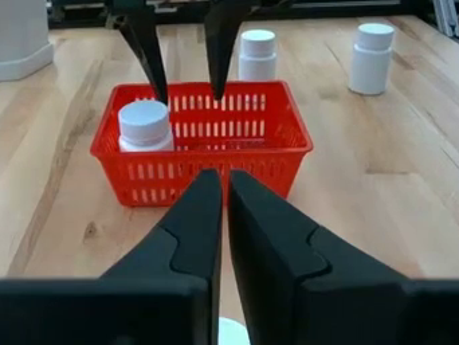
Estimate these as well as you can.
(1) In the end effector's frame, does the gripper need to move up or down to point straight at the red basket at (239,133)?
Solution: down
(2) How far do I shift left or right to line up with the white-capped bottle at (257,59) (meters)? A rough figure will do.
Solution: right 0.06 m
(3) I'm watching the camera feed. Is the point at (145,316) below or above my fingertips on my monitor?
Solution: below
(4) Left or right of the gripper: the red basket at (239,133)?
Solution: right
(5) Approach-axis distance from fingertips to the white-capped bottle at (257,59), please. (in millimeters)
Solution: 350 mm
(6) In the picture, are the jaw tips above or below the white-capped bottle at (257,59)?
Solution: below
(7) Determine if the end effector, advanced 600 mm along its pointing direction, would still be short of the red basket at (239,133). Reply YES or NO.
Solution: NO
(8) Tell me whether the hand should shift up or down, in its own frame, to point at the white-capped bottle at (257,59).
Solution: down
